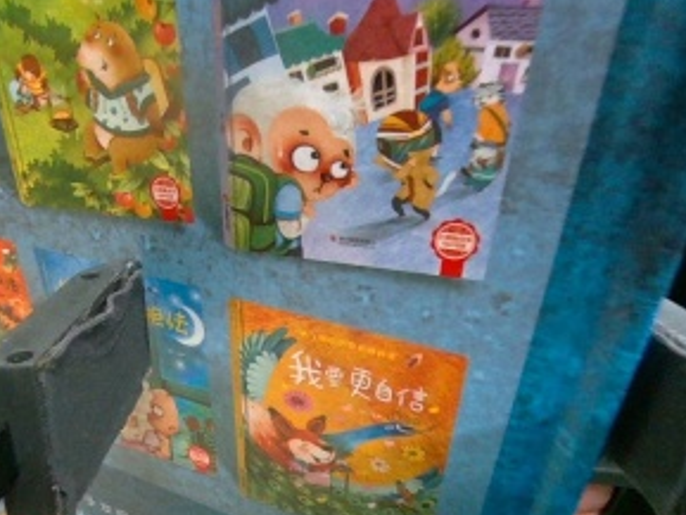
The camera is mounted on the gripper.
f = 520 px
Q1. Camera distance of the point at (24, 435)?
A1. 6.3 centimetres

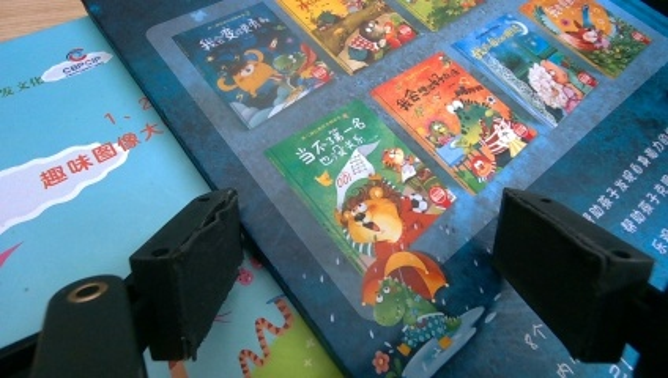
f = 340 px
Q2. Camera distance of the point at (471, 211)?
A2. 9.8 centimetres

